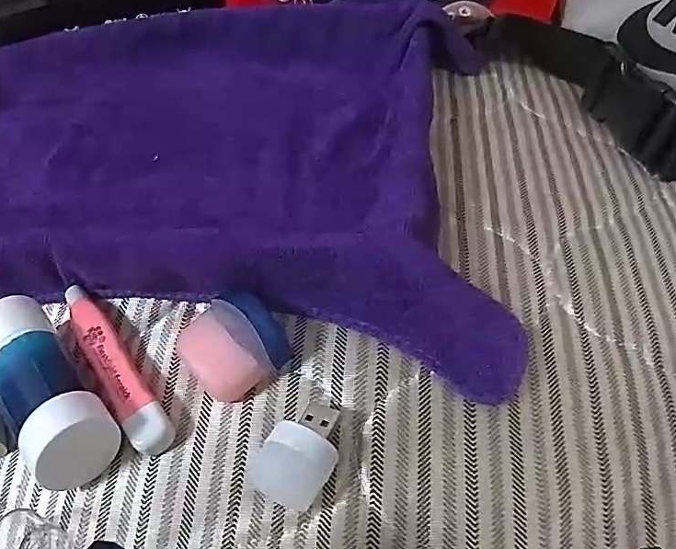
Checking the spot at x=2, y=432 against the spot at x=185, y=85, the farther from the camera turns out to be the spot at x=185, y=85.
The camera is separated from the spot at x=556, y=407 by 18.9 centimetres.
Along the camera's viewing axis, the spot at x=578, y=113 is 31.2 centimetres out.
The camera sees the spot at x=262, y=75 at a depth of 33.3 centimetres.
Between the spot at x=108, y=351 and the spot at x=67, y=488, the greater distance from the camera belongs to the spot at x=108, y=351.
